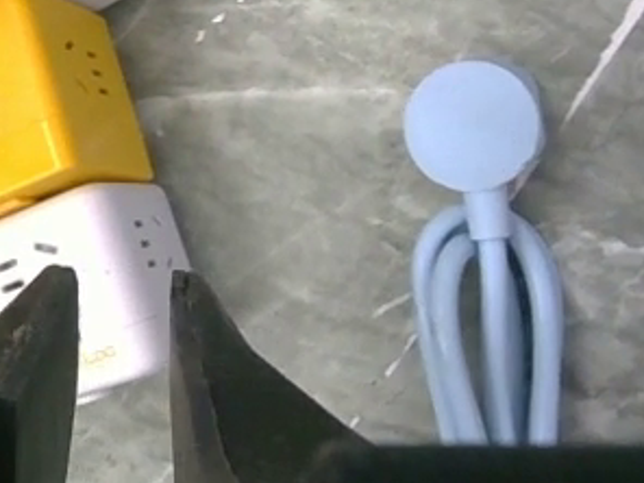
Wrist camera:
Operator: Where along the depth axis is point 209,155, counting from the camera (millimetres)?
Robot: 315 mm
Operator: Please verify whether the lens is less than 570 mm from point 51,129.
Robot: Yes
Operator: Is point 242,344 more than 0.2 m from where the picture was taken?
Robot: No
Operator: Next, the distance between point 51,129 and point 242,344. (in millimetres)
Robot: 167 mm
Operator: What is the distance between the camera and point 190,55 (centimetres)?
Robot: 31.2 cm
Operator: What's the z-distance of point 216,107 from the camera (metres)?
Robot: 0.313 m
